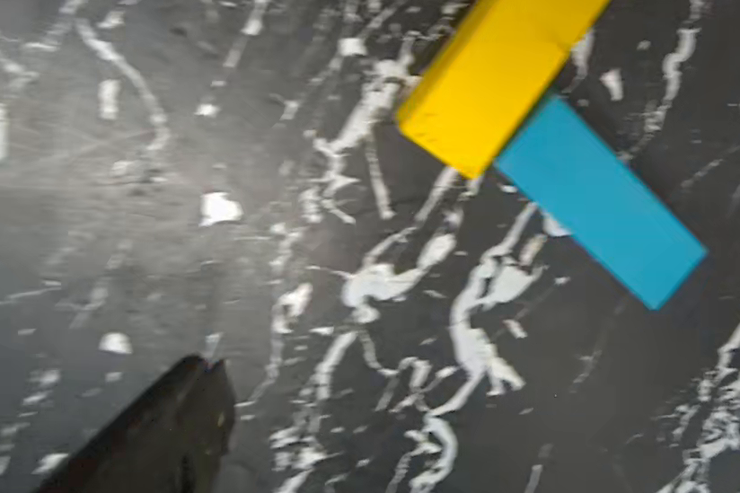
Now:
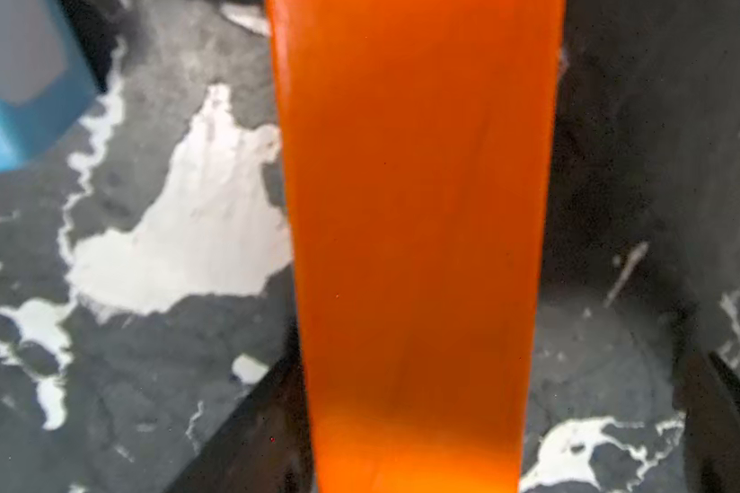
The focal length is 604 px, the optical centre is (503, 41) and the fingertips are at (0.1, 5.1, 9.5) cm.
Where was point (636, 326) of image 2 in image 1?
out of view
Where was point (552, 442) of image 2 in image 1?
out of view
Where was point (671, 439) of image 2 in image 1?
[39, 61]
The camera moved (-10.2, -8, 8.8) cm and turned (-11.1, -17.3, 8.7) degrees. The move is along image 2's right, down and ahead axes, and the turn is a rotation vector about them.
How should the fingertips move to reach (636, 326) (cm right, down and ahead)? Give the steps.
Same point in image 1: out of view, so can't triangulate
Depth ~ 9.5 cm
Right of the camera ~ 2.1 cm
Down from the camera ~ 4.2 cm
Offset = (right, down, depth) - fingertips = (2.1, 4.2, 9.5) - (0.1, 5.1, 9.5) = (2.0, -0.9, 0.0) cm
If I closed now, would that point be between the fingertips? maybe
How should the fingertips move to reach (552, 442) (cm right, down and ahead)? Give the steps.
Same point in image 1: out of view, so can't triangulate
Depth ~ 10.4 cm
Right of the camera ~ 0.9 cm
Down from the camera ~ 6.4 cm
Offset = (right, down, depth) - fingertips = (0.9, 6.4, 10.4) - (0.1, 5.1, 9.5) = (0.8, 1.3, 0.9) cm
If I closed now, would that point be between the fingertips? maybe
